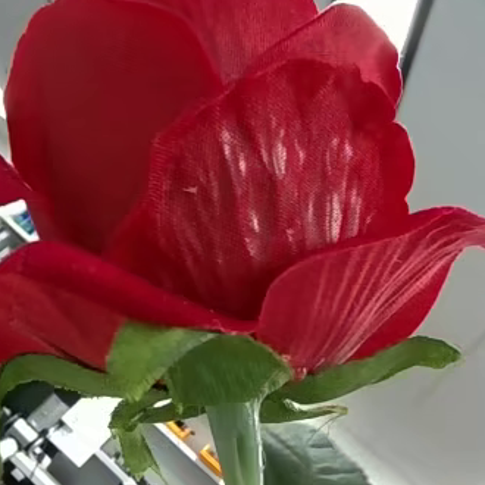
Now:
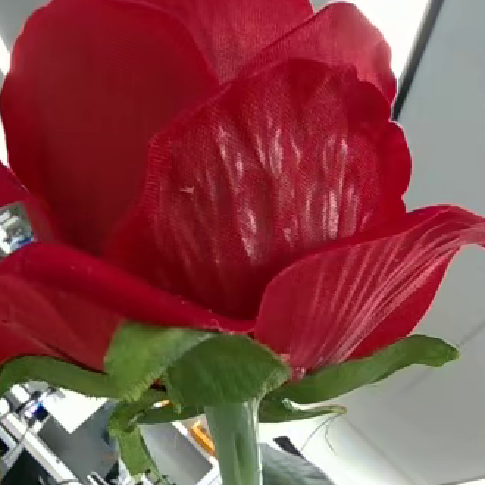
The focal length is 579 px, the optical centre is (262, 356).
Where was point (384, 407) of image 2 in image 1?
[392, 422]
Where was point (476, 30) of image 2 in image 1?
[459, 49]
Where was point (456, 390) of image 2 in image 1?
[463, 401]
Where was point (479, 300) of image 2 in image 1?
[480, 311]
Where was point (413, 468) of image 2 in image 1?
[425, 480]
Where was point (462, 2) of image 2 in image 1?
[443, 23]
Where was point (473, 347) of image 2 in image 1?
[478, 358]
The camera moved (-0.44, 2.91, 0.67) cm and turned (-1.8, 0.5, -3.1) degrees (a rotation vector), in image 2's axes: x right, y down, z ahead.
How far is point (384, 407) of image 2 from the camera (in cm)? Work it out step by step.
Match in image 1: (392, 422)
Lens distortion: small
With the camera's turn undone = (392, 422) rotated by (1.8, -0.5, 3.1) degrees = (383, 410)
Parallax in y = 410 - 407 = 3 px, too small to triangulate
Estimated depth ≈ 533.7 cm
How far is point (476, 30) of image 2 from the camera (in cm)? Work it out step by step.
Match in image 1: (459, 49)
Lens distortion: too large to triangulate
Estimated depth ≈ 206.1 cm
